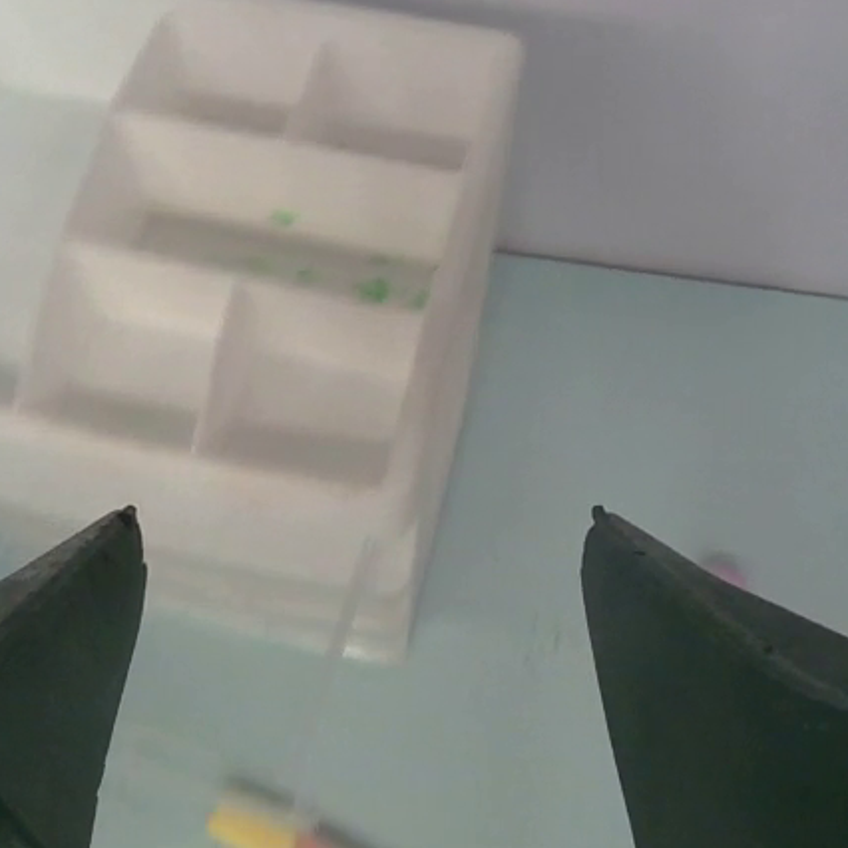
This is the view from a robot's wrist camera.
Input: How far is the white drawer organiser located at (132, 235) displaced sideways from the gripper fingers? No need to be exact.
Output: About 9 cm left.
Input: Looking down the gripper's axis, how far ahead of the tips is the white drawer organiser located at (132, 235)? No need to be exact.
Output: Close to 17 cm.
